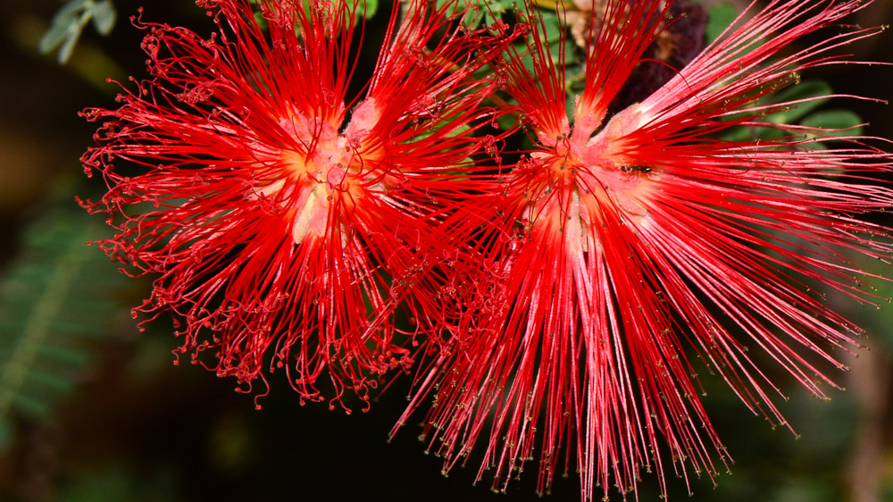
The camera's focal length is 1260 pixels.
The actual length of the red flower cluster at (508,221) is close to 6.6 cm.
